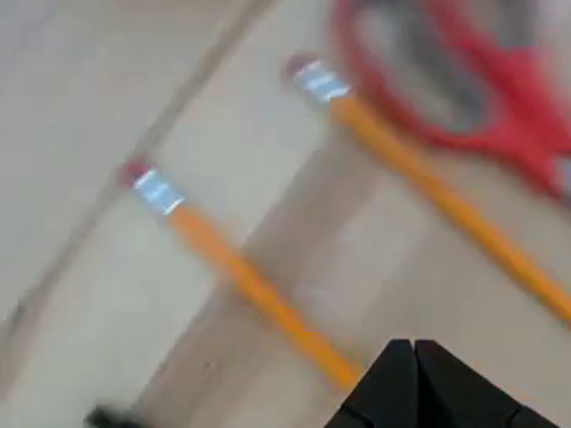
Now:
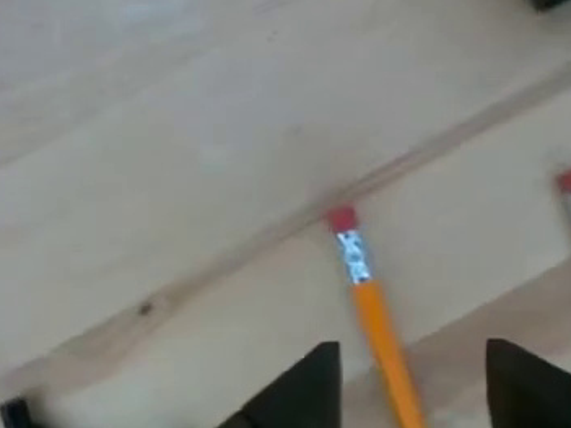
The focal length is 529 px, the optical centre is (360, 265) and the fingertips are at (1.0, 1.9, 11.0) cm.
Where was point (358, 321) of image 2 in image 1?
[193, 246]
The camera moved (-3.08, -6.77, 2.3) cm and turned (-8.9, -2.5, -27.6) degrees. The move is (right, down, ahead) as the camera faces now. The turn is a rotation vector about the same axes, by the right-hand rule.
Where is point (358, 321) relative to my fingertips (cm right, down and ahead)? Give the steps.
In image 1: (193, 246)
Lens distortion: small
With the camera's turn undone = (193, 246) rotated by (8.9, 2.5, 27.6) degrees = (261, 95)
Shift in y = 95 - 321 = -226 px
Pixels from centre = 95 - 265 = -170 px
Depth = (focal length · move down - pixels from centre · move ahead) / shift = (529 · (-6.77) - (-170) · 2.3) / (-226) = (-3581.33 - (-391)) / (-226) = -3190.33 / (-226) = 14.1 cm
Right of the camera = (x - centre x) · depth / focal length = (358 - 360) · 14.1 / 529 = -0.1 cm
Down from the camera = (y - centre y) · depth / focal length = (321 - 265) · 14.1 / 529 = 1.5 cm
From the fingertips = (right, down, depth) - fingertips = (-0.1, 1.5, 14.1) - (1.0, 1.9, 11.0) = (-1.1, -0.4, 3.1) cm
Is that point where the fingertips would close? no
